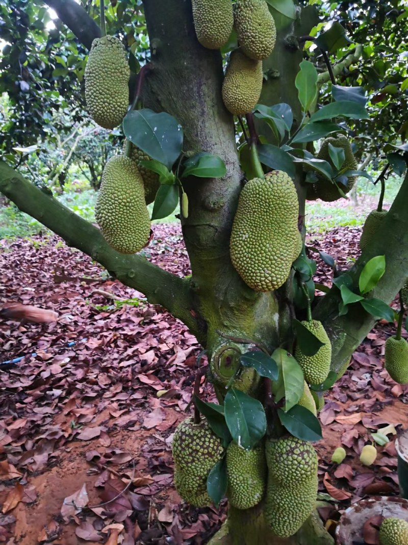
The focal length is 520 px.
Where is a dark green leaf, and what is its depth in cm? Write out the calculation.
Position in the image: (155, 135)
Edge pixels: (127, 114), (179, 153)
Apparent size = √((179 - 127)² + (153 - 114)²) = 65 px
True size ≈ 13.8 cm
Depth = focal length × true size / apparent size = 520 × 13.8 / 65 = 110.4 cm
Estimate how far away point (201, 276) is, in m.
1.346
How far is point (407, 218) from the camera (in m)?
1.333
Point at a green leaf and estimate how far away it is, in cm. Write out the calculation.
Position in the image: (244, 418)
Edge pixels: (234, 388), (254, 446)
Apparent size = √((254 - 234)² + (446 - 388)²) = 61 px
True size ≈ 14.4 cm
Depth = focal length × true size / apparent size = 520 × 14.4 / 61 = 122.8 cm
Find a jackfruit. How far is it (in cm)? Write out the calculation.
Position in the image: (265, 232)
Edge pixels: (259, 290), (273, 170)
Apparent size = √((273 - 259)² + (290 - 170)²) = 121 px
True size ≈ 27.5 cm
Depth = focal length × true size / apparent size = 520 × 27.5 / 121 = 118.2 cm
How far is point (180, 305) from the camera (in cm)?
144.7
